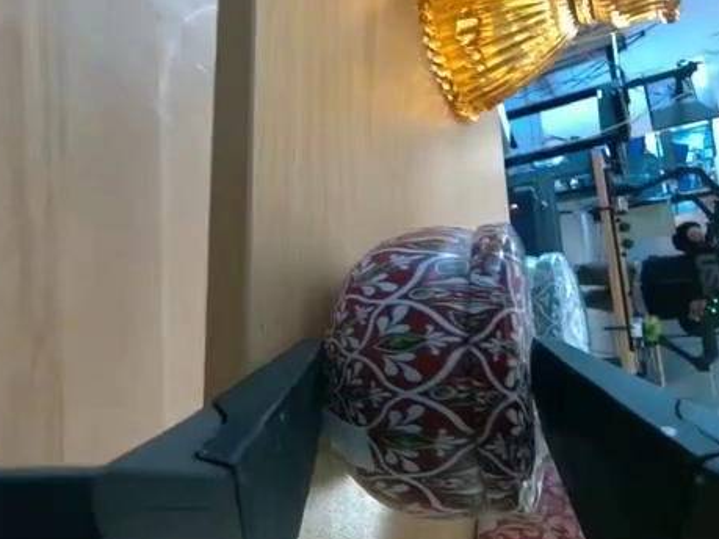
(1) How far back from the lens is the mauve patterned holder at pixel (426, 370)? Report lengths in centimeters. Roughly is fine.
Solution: 9
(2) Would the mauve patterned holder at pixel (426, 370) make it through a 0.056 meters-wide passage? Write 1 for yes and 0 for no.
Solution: 1
